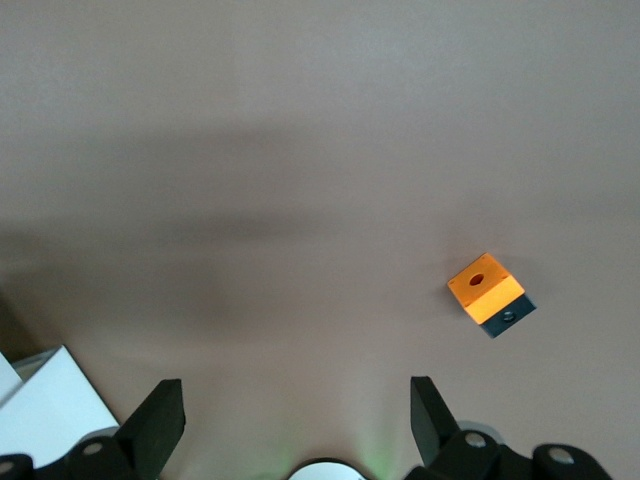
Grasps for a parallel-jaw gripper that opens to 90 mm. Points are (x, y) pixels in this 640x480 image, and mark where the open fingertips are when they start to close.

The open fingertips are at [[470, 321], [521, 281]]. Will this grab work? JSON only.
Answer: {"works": true}

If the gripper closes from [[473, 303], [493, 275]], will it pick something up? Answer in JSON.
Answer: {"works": false, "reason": "too_narrow"}

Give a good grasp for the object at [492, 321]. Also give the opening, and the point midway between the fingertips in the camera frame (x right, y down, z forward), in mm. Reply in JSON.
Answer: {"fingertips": [[464, 317], [519, 277]], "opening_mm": 90, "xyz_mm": [229, 76, 522]}

